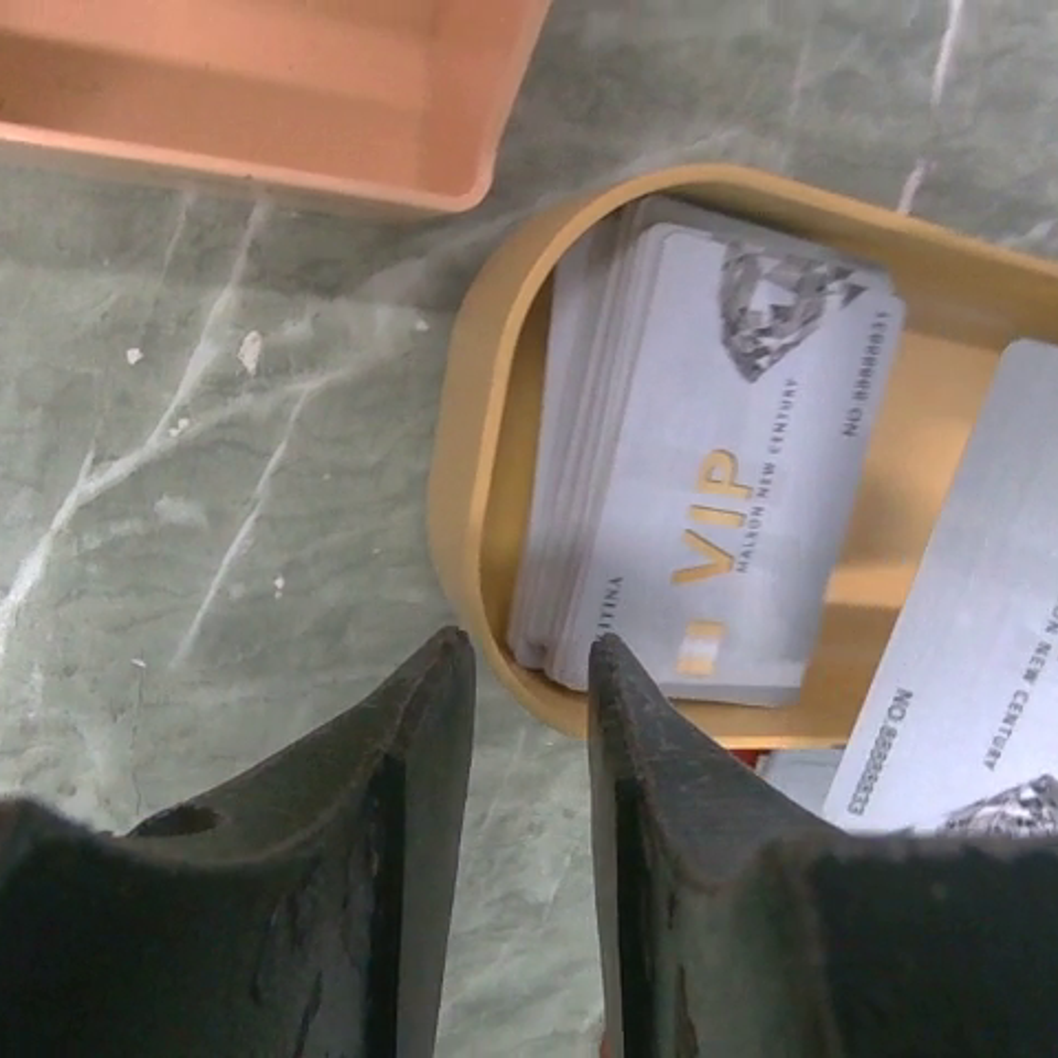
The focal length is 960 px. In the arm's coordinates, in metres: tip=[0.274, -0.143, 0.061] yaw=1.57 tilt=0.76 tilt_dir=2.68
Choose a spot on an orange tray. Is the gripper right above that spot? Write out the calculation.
Orange tray: pixel (333, 100)
Spot straight below the gripper: (438, 565)
Offset right in the picture ≈ -0.019 m
Offset up in the picture ≈ 0.088 m
Picture right, in the arm's axes = (cos(yaw), sin(yaw)) = (cos(1.57), sin(1.57)) = (0.001, 1.000)
Picture up, in the arm's axes = (-sin(yaw), cos(yaw)) = (-1.000, 0.001)
Move = offset right × picture right + offset up × picture up = -0.019 × (0.001, 1.000) + 0.088 × (-1.000, 0.001) = (-0.088, -0.019) m
Goal = tip + move = (0.274, -0.143) + (-0.088, -0.019) = (0.186, -0.162) m
Distance to move = √((-0.088)² + (-0.019)²) = 0.090 m
Lined up (within 0.02 m)? 0.090 ≥ 0.02, so no
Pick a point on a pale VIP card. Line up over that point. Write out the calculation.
Pale VIP card: pixel (774, 325)
Spot straight below the gripper: (438, 565)
Offset right in the picture ≈ 0.055 m
Offset up in the picture ≈ 0.049 m
Picture right, in the arm's axes = (cos(yaw), sin(yaw)) = (cos(1.57), sin(1.57)) = (0.001, 1.000)
Picture up, in the arm's axes = (-sin(yaw), cos(yaw)) = (-1.000, 0.001)
Move = offset right × picture right + offset up × picture up = 0.055 × (0.001, 1.000) + 0.049 × (-1.000, 0.001) = (-0.049, 0.055) m
Goal = tip + move = (0.274, -0.143) + (-0.049, 0.055) = (0.225, -0.088) m
Distance to move = √((-0.049)² + 0.055²) = 0.074 m
Lined up before the move (within 0.02 m)? 0.074 ≥ 0.02, so no
